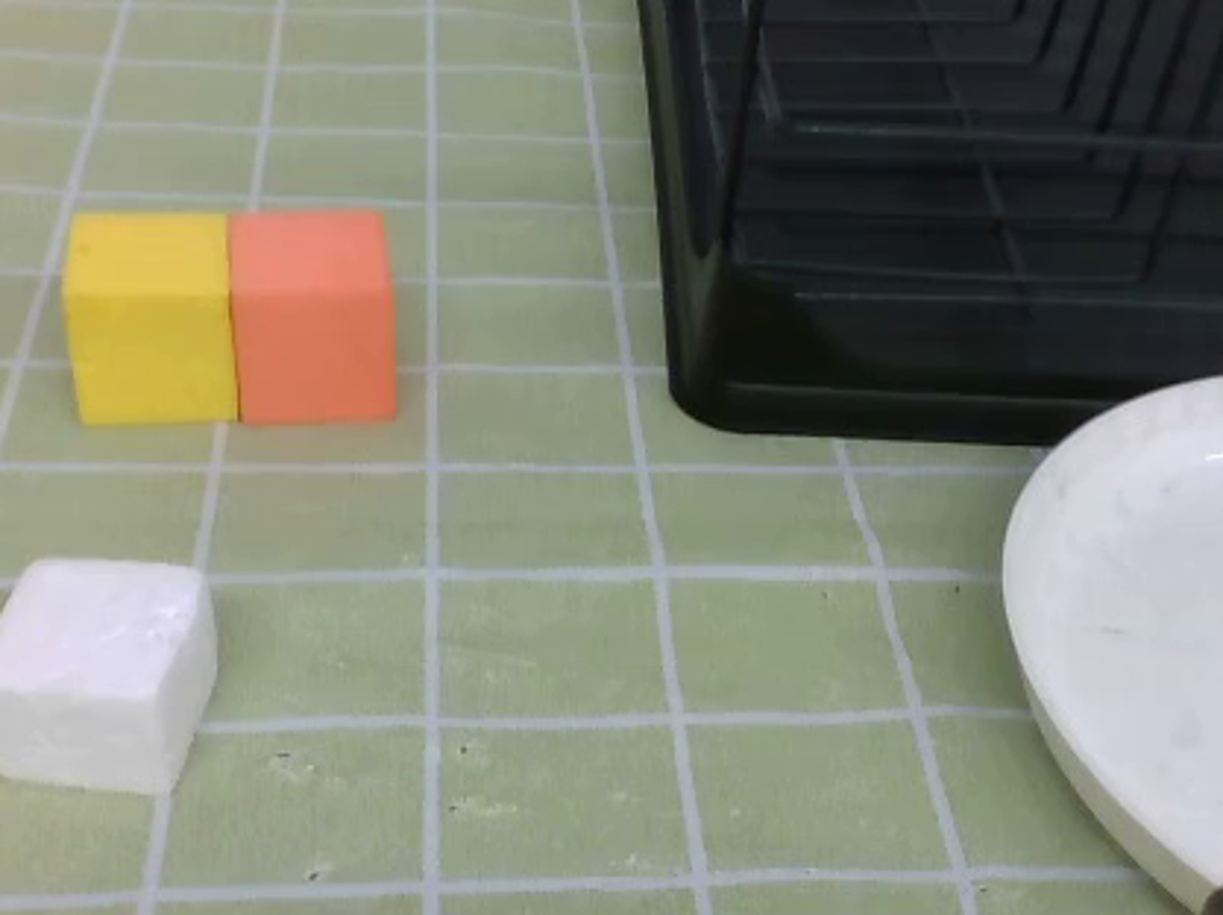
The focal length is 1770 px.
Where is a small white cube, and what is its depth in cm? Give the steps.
Location: (98, 673)
Edge pixels: (87, 786), (103, 561)
Apparent span = √((103 − 87)² + (786 − 561)²) = 226 px
Physical span ≈ 4.3 cm
Distance = focal length × physical span / apparent span = 1770 × 4.3 / 226 = 33.7 cm
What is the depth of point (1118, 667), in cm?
37.4
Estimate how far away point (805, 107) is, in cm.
51.5
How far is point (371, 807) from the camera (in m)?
0.33
